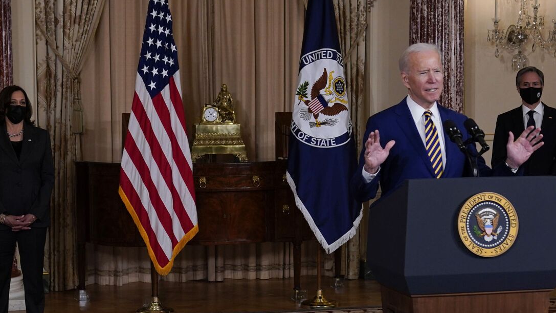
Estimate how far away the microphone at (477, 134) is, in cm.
303.2
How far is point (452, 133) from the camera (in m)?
3.045
